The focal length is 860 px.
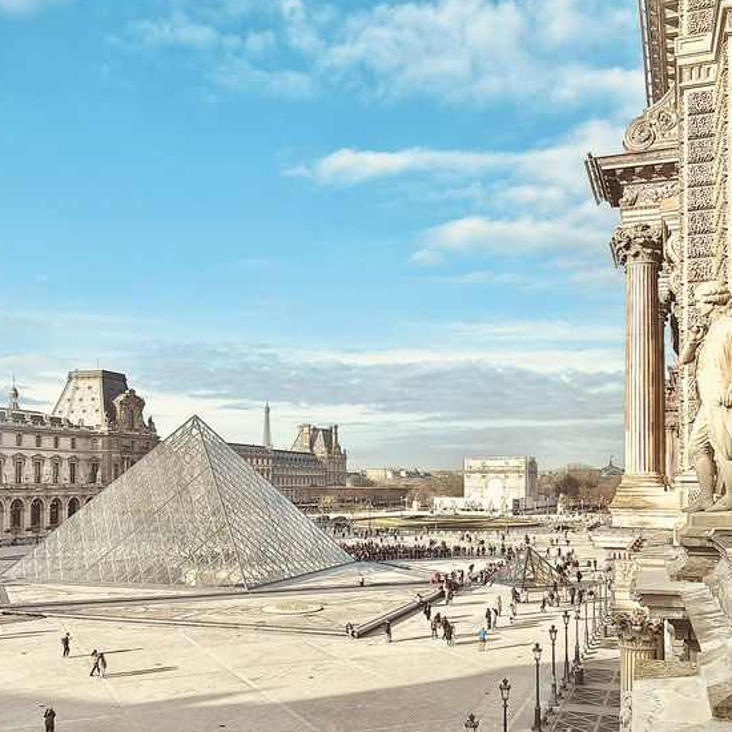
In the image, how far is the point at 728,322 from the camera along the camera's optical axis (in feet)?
21.7

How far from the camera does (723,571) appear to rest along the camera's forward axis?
509cm

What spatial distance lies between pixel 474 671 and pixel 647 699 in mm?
22306

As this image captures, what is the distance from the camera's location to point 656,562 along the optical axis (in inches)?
526

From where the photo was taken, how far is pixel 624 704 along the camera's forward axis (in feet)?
13.3

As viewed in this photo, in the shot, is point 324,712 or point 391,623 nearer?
point 324,712

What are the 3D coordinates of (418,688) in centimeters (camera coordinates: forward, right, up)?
(2247, 137, -840)

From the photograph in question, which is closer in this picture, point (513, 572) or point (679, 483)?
point (679, 483)

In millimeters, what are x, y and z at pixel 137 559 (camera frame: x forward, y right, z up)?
(45468, -12007, -10188)

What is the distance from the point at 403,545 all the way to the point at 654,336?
5244 centimetres

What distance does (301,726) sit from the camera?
19.0m

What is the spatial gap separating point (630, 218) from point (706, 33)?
5.53 meters

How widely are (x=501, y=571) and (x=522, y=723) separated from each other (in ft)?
90.8

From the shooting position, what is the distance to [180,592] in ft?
135

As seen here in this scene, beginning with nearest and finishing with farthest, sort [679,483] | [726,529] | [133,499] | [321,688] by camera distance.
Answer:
[726,529]
[679,483]
[321,688]
[133,499]

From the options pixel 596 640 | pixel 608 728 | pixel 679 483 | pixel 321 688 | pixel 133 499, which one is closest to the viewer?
pixel 679 483

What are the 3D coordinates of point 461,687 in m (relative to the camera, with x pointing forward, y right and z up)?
(22.63, 2.49, -8.42)

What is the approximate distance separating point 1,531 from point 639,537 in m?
73.4

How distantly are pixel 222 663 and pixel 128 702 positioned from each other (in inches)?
187

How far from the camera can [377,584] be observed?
43372 millimetres

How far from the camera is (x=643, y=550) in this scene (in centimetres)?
1392

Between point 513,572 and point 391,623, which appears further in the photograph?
point 513,572

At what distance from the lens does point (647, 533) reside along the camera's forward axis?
16.4 meters
